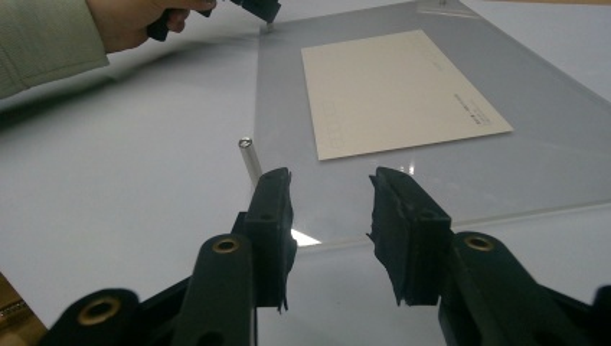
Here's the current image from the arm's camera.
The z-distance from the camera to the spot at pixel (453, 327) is 7 centimetres.
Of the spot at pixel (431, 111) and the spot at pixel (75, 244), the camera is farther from the spot at pixel (431, 111).
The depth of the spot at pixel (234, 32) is 41 centimetres.
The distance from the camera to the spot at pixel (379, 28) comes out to 36 centimetres.
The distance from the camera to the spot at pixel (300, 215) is 19 centimetres.
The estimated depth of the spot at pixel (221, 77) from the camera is 32 centimetres.
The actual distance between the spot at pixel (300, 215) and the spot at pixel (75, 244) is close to 14 centimetres.
